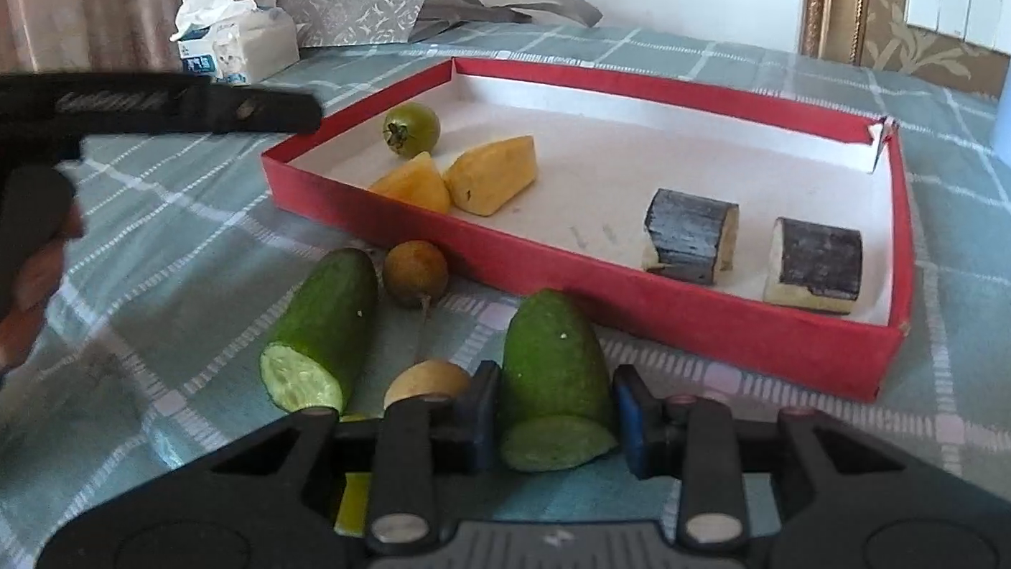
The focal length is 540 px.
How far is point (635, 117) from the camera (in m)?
0.34
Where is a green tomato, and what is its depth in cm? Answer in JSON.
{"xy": [411, 128], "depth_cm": 30.0}
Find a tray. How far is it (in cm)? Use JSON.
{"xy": [615, 138], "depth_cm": 33.0}
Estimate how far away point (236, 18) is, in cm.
48.4
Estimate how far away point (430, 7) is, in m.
0.56
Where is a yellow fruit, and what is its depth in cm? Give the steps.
Location: (491, 173)
Edges: (483, 145), (505, 202)
Size in the image = sqrt((505 - 483)**2 + (202 - 145)**2) = 61 px
Actual size ~ 3.0 cm
Distance = focal length * actual size / size in the image = 540 * 3.0 / 61 = 26.6 cm
